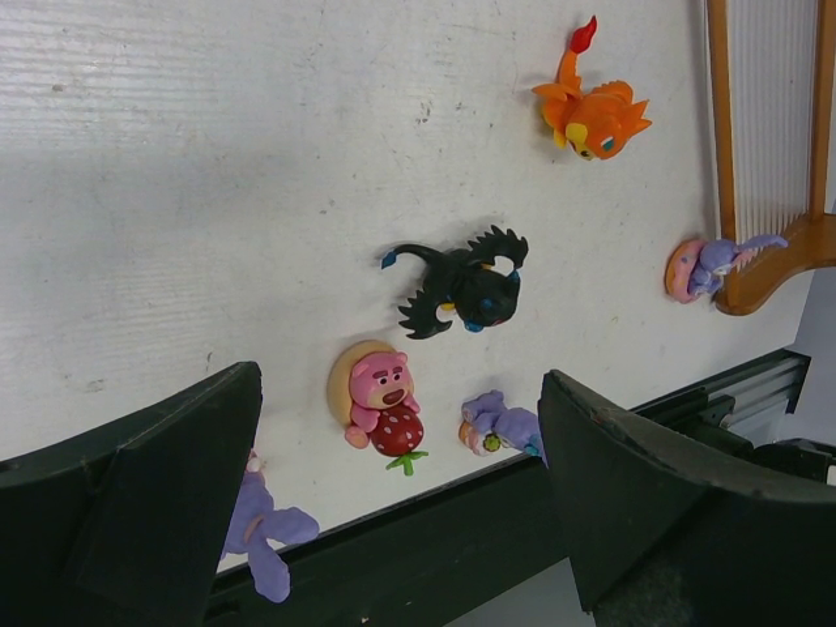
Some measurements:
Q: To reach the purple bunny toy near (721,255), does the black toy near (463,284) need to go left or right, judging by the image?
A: right
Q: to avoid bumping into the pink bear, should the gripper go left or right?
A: right
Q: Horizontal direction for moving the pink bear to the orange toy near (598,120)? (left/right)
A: right
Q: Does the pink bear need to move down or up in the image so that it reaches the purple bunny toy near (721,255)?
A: up
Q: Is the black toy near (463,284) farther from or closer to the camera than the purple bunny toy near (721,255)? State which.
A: closer
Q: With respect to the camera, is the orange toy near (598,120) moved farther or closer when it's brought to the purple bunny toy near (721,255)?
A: farther
